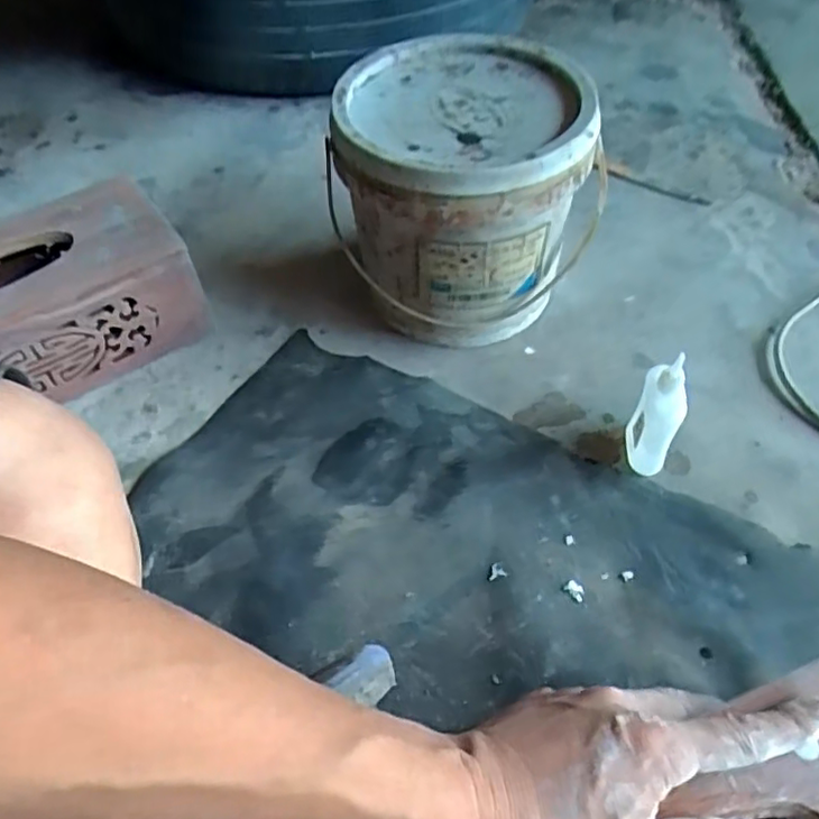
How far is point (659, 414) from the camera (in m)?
0.467
